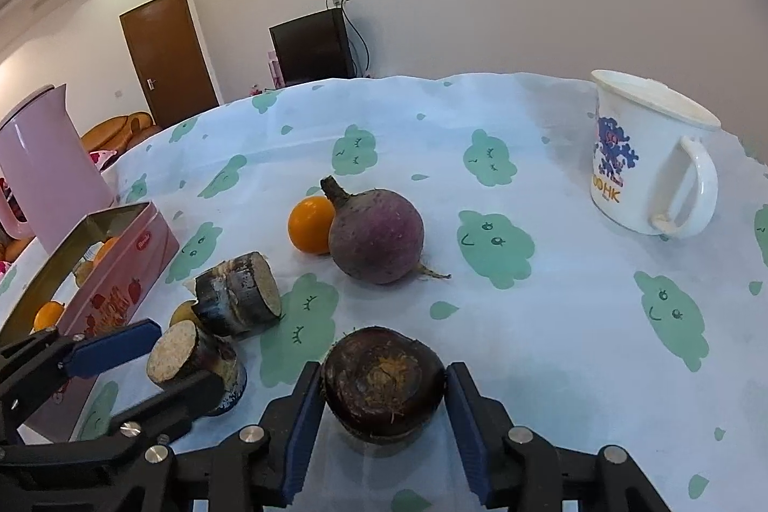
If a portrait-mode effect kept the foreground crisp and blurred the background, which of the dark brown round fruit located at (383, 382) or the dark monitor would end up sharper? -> the dark brown round fruit
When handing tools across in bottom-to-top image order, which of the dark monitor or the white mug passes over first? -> the white mug
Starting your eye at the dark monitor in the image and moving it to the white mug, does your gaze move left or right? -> right
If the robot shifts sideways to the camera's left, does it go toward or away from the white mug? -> away from
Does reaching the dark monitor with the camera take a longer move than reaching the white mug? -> yes
